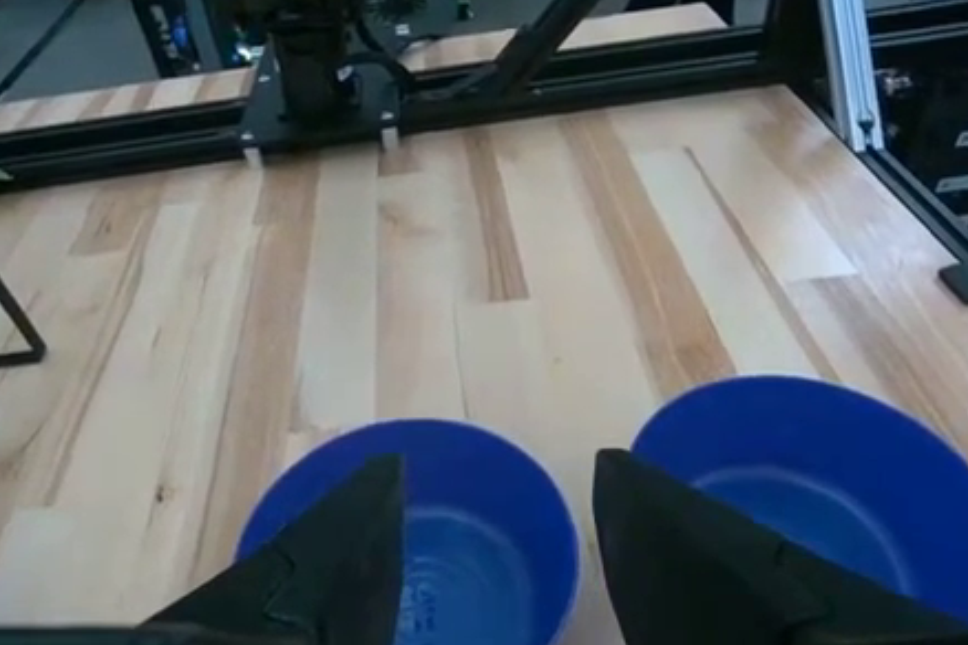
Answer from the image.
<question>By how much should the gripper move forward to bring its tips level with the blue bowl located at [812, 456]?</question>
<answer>16.4 centimeters</answer>
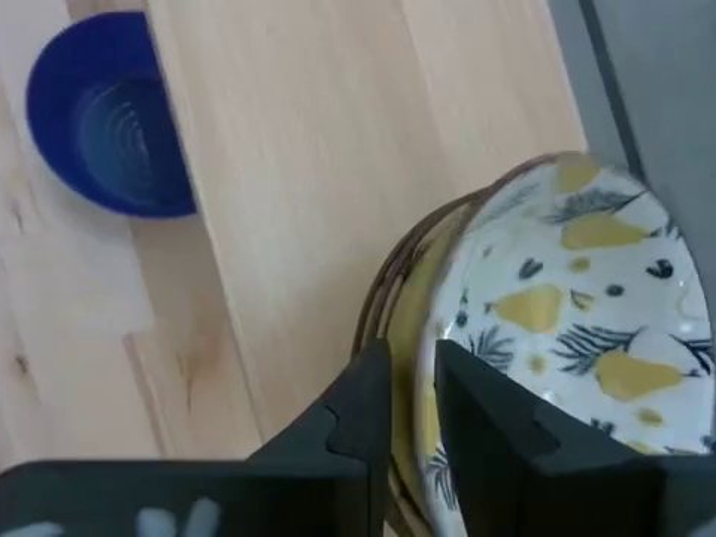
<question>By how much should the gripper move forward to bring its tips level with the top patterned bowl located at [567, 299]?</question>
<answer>5.0 centimeters</answer>
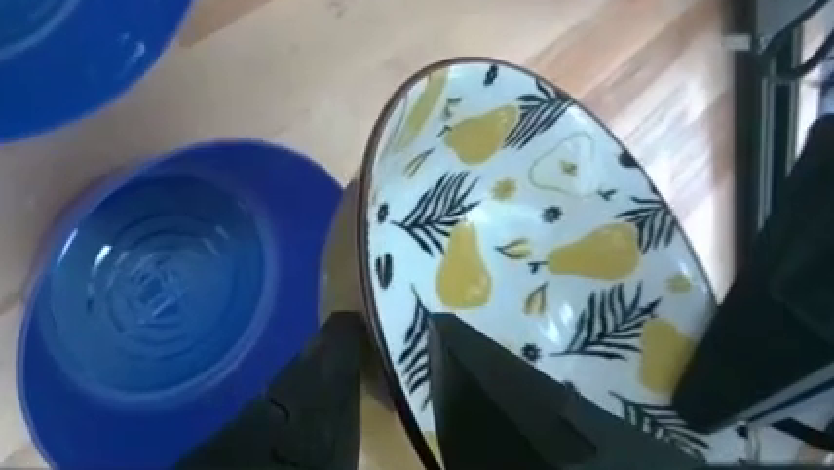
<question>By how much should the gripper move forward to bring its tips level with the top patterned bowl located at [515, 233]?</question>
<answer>6.6 centimeters</answer>
